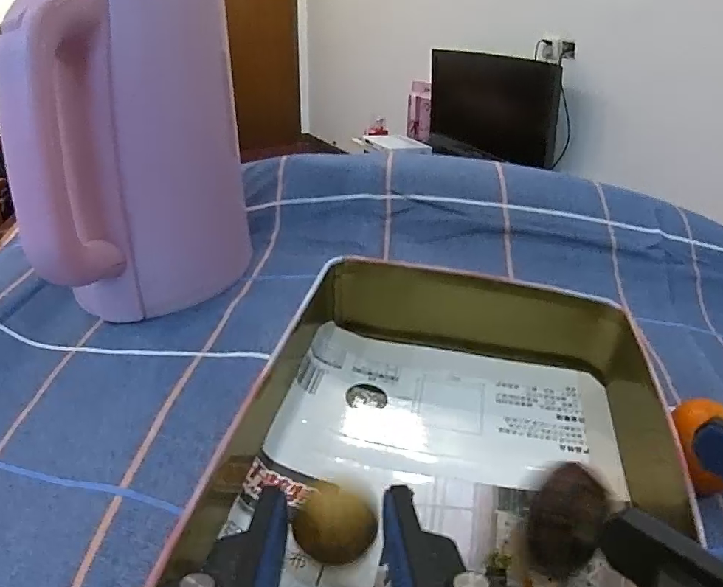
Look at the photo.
Which one is more in the foreground, the small yellow-brown fruit at (333, 532) or the tall pink kettle at (125, 147)?
Answer: small yellow-brown fruit
Give the depth of the dark brown passion fruit at (568, 531) relative to the camera. Use centimeters. A rough figure will do. Digits only.
Answer: 12
Which is the more faraway one, the spot at pixel (201, 348) or the spot at pixel (17, 132)?
Answer: spot at pixel (201, 348)
Tell me how far it is between the tall pink kettle at (125, 147) and the spot at pixel (187, 23). Use centimeters. A rough figure will do. Digits only.
Answer: 8
Compared to the shallow metal tin at (643, 372), how much farther from the lens is the spot at pixel (453, 37) (centimeters)? A rough figure will do. Digits only.
Answer: 181
